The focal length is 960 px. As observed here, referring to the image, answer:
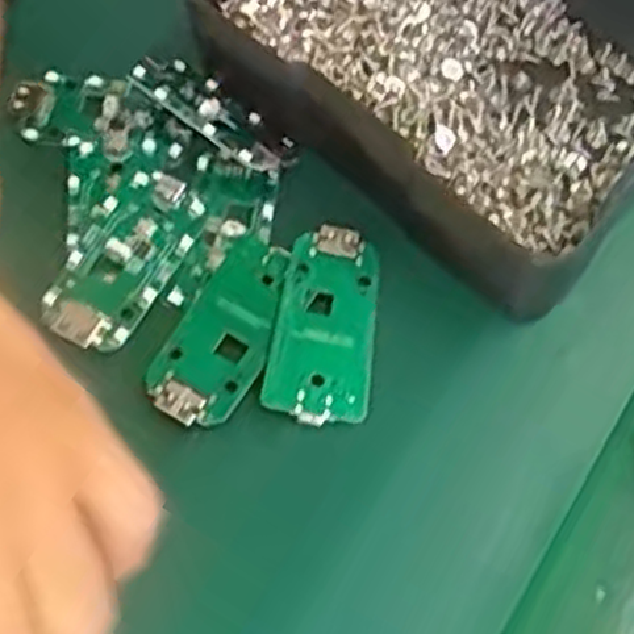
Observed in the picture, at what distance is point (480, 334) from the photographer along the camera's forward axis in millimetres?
323

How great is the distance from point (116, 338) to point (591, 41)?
0.656 feet

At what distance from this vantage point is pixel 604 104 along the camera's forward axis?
33.4 centimetres

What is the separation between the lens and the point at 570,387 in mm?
312

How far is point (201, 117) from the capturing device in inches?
12.80

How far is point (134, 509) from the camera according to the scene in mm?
246

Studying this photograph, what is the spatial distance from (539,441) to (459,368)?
0.04m

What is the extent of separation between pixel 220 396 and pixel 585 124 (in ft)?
0.52

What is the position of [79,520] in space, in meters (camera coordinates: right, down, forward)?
(-0.056, 0.047, 0.234)

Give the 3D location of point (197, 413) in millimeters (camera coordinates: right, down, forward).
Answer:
(-35, 29, 294)

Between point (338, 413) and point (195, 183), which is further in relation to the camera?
point (195, 183)

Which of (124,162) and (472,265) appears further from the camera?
(124,162)

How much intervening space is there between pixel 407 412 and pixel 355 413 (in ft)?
0.15

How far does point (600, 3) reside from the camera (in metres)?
0.33

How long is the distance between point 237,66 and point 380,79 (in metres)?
0.05

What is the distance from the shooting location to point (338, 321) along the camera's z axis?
30.6cm

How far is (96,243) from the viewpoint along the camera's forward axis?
1.029 ft

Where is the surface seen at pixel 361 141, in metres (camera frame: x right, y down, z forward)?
(0.014, -0.055, 0.298)

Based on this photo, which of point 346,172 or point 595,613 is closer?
point 595,613

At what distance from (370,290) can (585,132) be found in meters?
0.10

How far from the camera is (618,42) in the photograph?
33.7cm
